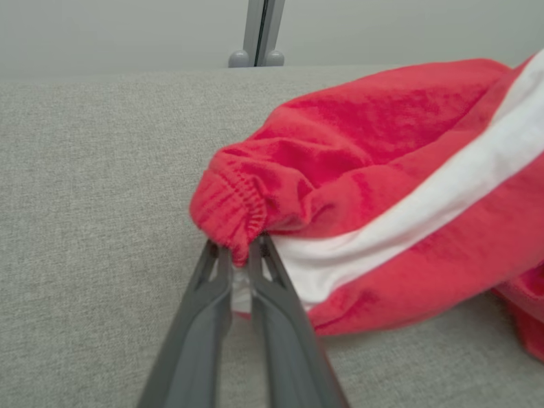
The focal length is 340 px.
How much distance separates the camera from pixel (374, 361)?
0.146 m
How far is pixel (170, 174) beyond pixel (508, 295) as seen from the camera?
0.053 m
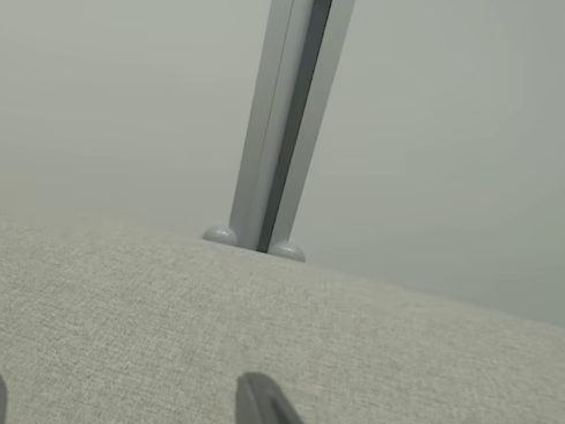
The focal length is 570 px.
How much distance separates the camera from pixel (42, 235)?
0.258 m
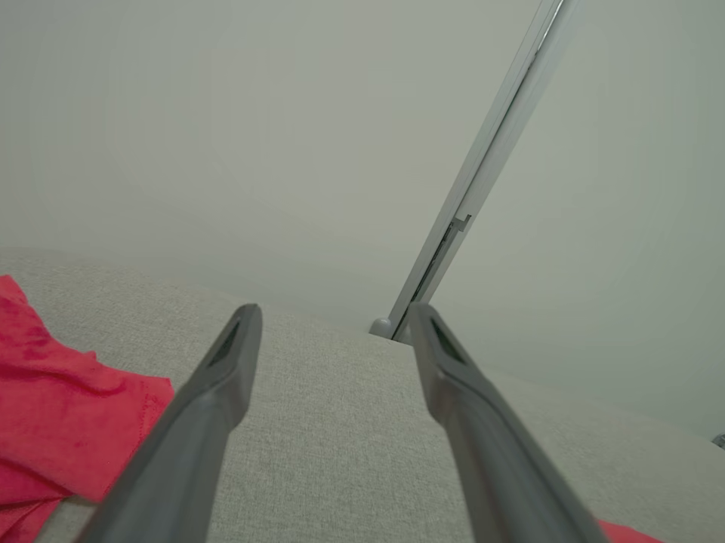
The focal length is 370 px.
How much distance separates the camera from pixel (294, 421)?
0.261 m
